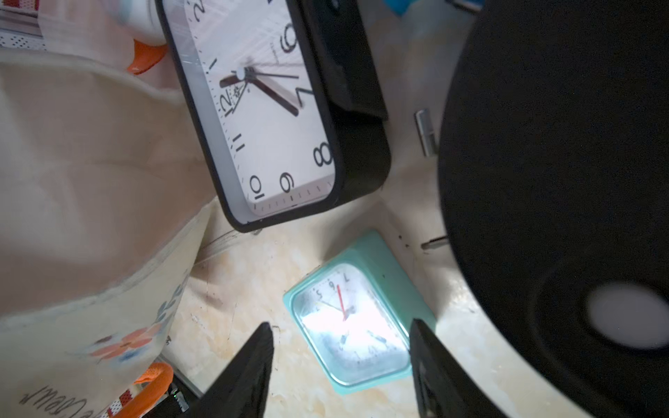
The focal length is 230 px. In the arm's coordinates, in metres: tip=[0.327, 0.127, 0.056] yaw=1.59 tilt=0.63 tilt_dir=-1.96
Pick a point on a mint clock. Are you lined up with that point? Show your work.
Mint clock: pixel (354, 318)
Where the gripper would land, going straight down: (359, 314)
Offset right in the picture ≈ -0.002 m
Offset up in the picture ≈ -0.003 m
Picture right, in the arm's axes = (cos(yaw), sin(yaw)) = (cos(1.59), sin(1.59)) = (-0.019, 1.000)
Picture up, in the arm's axes = (-sin(yaw), cos(yaw)) = (-1.000, -0.019)
Move = offset right × picture right + offset up × picture up = -0.002 × (-0.019, 1.000) + (-0.003) × (-1.000, -0.019) = (0.003, -0.002) m
New position = tip + move = (0.327, 0.127) + (0.003, -0.002) = (0.330, 0.125) m
Length of the move = √(0.003² + (-0.002)²) = 0.004 m
Lined up (within 0.02 m)? 0.004 < 0.02, so yes
